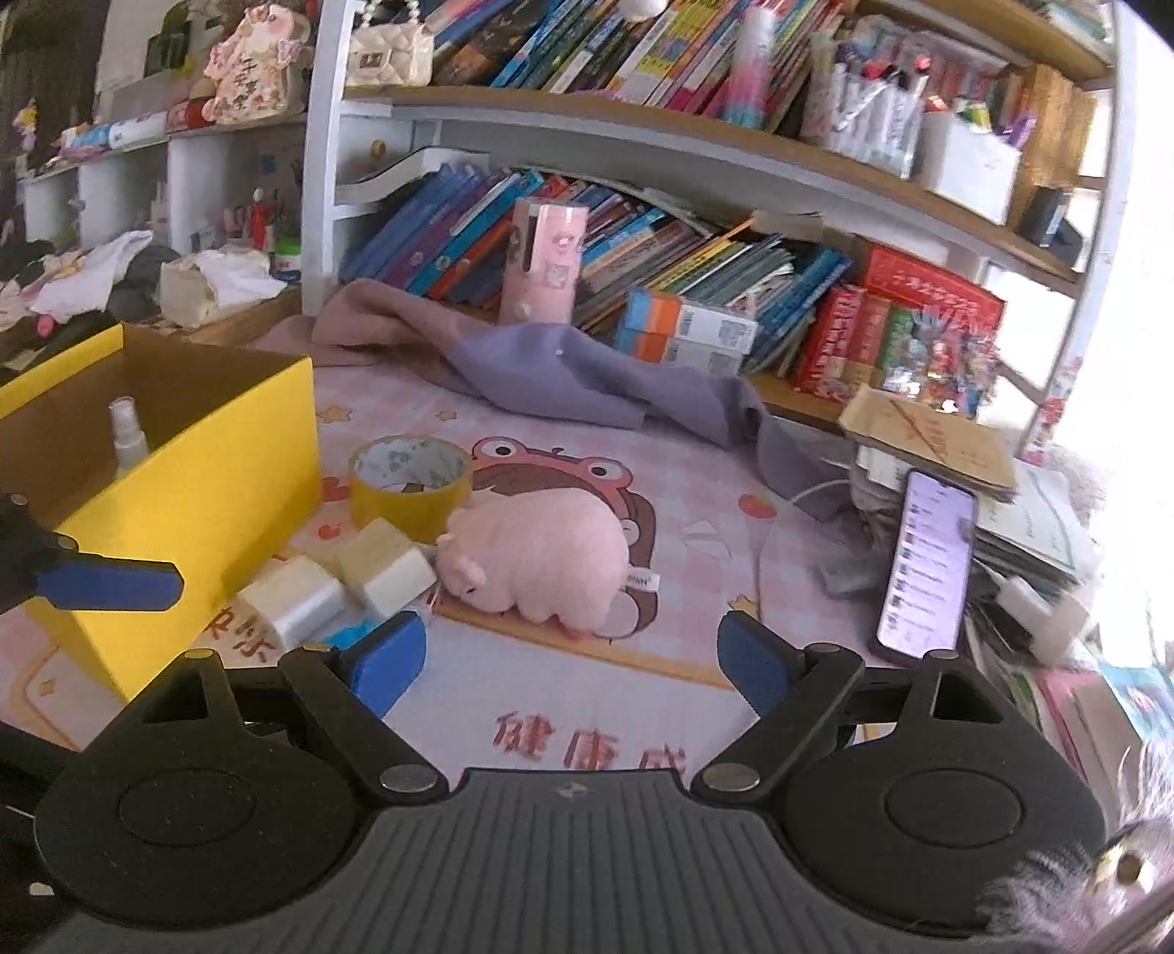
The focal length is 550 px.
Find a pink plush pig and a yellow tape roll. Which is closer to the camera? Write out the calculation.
Pink plush pig: at (548, 555), depth: about 28.7 cm
Yellow tape roll: at (397, 461), depth: about 40.3 cm
Comparison: 28.7 < 40.3
Closer to the camera: pink plush pig
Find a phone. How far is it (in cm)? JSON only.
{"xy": [935, 538], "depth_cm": 35.5}
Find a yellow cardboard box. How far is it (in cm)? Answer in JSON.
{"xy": [230, 481], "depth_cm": 26.7}
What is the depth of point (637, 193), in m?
0.559
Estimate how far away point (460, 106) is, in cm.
56.0
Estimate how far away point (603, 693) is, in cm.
28.7
